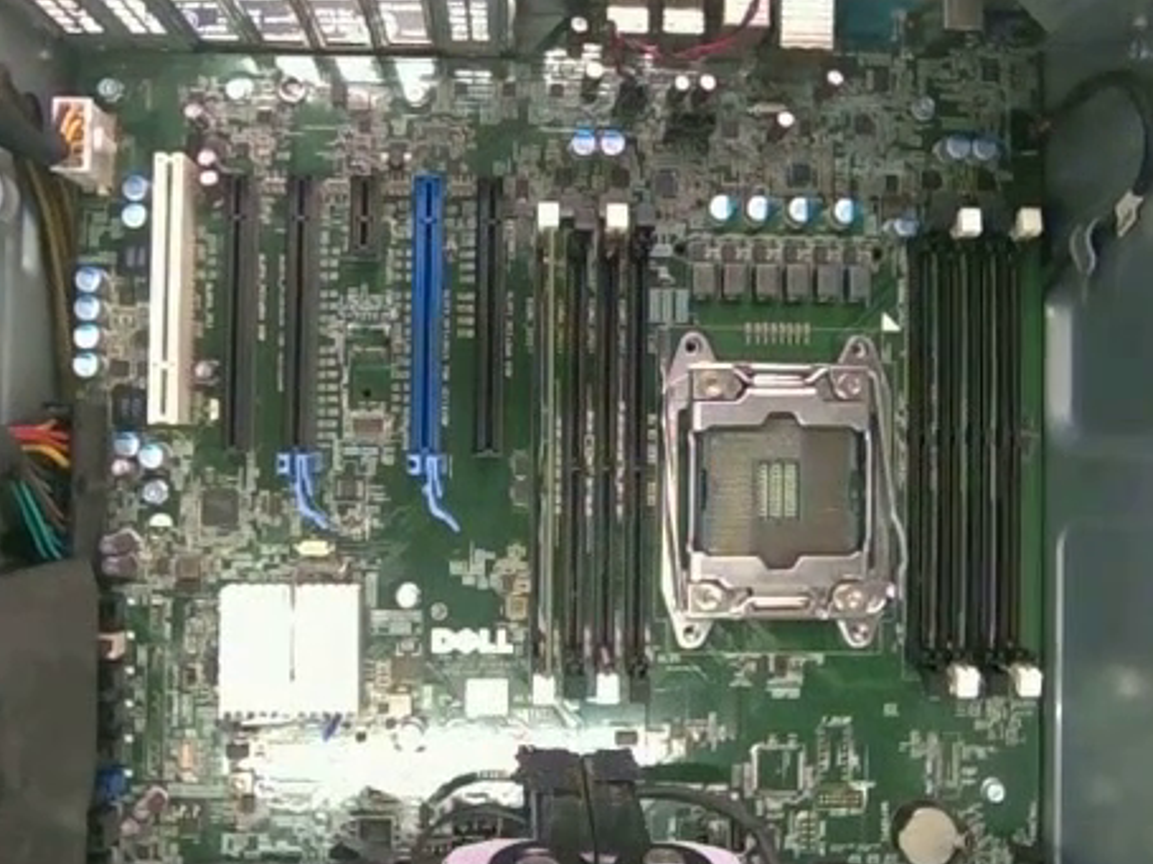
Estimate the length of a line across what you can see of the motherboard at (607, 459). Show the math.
Real size ≈ 30.7 cm
Edge pixels: (115, 459), (1037, 459)
Size in the image = 1037 − 115 = 922 px
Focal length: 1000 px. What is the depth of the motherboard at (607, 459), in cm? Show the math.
Depth = focal length × real size / size in the image = 1000 × 30.7 / 922 = 33.3 cm
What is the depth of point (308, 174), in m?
0.33
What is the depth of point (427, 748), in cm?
32.9
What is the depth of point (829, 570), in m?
0.33
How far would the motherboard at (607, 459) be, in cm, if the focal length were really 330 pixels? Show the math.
Depth = focal length × real size / size in the image = 330 × 30.7 / 922 = 11.0 cm
